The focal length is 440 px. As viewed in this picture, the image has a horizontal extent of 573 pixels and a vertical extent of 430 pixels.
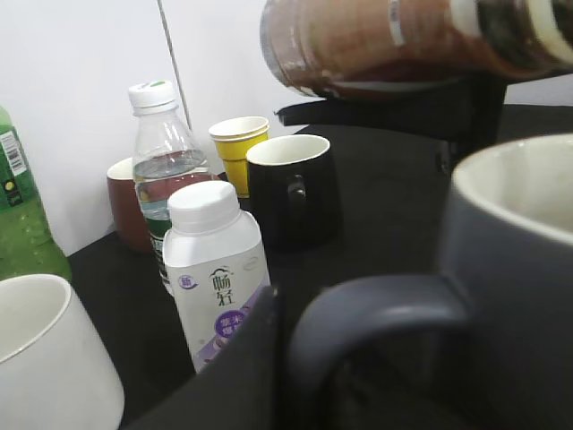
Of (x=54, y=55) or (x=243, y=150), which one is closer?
(x=54, y=55)

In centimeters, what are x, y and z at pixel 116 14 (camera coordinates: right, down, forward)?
(-17.8, -19.4, 46.5)

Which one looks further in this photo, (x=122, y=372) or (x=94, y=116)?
(x=94, y=116)

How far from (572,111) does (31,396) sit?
708mm

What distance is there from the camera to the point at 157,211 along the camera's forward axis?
0.33m

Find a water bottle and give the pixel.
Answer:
[166,170]

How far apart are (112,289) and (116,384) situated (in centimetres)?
14.2

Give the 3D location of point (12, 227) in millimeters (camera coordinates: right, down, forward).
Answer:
(-215, 21, 349)

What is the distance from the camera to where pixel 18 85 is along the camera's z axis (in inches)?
15.75

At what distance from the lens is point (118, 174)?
17.19 inches

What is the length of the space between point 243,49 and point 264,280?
17.48 inches

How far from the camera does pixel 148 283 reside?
1.267 feet

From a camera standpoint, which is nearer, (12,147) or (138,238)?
(12,147)

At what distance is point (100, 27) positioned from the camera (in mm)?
453

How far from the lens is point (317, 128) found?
0.73 metres

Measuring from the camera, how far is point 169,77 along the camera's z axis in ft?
1.75

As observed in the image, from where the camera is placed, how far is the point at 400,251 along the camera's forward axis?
1.229 ft

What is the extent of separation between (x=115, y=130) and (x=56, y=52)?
9.3cm
